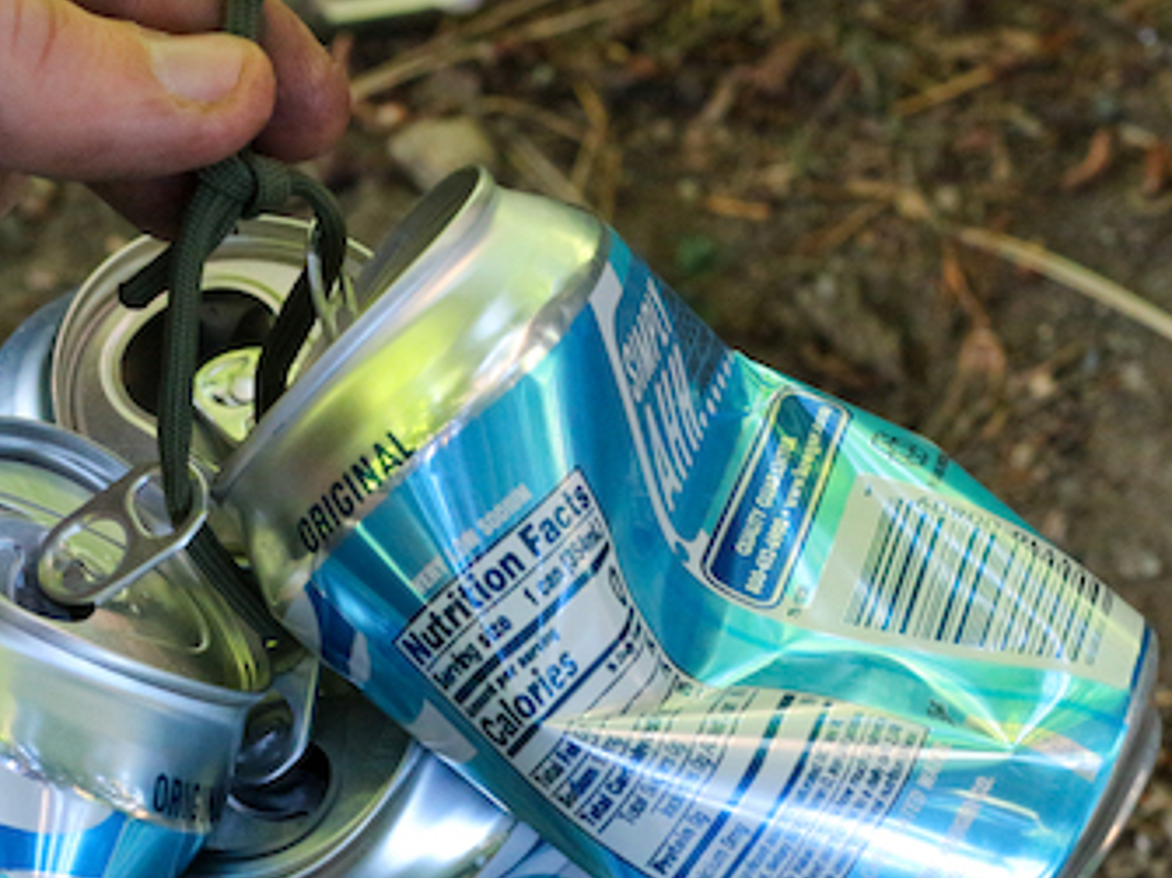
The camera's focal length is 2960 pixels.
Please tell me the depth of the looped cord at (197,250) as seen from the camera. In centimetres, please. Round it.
Approximately 37 centimetres.
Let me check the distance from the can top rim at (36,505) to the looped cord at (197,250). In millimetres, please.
~39 millimetres
